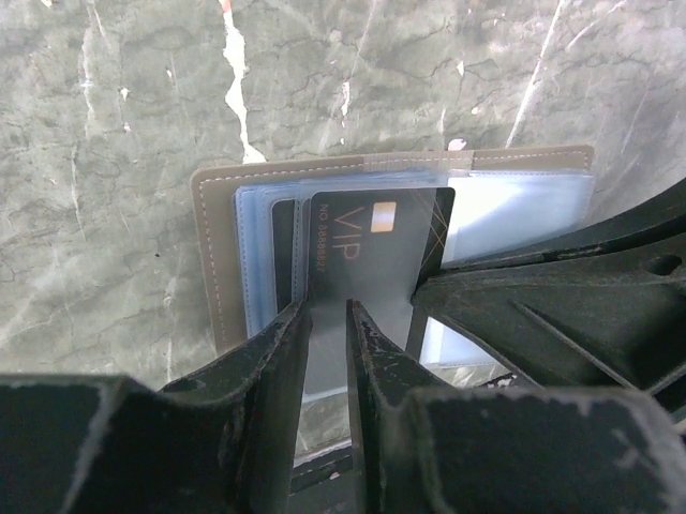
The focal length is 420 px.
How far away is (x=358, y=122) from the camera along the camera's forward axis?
148 millimetres

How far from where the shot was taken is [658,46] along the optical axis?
19.5cm

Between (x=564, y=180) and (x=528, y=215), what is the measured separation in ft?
0.07

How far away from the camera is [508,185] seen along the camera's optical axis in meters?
0.16

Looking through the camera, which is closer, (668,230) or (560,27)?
(668,230)

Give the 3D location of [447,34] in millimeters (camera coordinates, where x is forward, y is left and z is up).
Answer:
(149, -38, 81)

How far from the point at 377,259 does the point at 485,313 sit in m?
0.05

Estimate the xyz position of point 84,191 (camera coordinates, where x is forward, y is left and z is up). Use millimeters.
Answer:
(121, 75, 20)

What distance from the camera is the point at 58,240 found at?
4.83 inches

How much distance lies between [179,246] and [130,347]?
0.04 m

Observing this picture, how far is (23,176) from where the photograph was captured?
11.3 cm

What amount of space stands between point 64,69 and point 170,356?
95 millimetres

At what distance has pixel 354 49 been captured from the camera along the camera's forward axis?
138 millimetres

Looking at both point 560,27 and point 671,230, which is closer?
point 671,230

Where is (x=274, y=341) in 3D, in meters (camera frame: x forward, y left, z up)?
(0.107, 0.017, -0.021)

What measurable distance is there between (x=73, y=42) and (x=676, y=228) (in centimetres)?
18.4

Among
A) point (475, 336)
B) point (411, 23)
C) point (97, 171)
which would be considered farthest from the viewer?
point (475, 336)

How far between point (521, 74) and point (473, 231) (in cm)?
6.8

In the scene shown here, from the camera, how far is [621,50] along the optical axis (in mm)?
187

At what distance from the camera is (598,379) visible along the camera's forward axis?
15.1 cm

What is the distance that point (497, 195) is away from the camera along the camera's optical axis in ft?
0.53

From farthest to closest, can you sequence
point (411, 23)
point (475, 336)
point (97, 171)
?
point (475, 336) > point (411, 23) > point (97, 171)

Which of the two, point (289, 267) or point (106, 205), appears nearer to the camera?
point (106, 205)
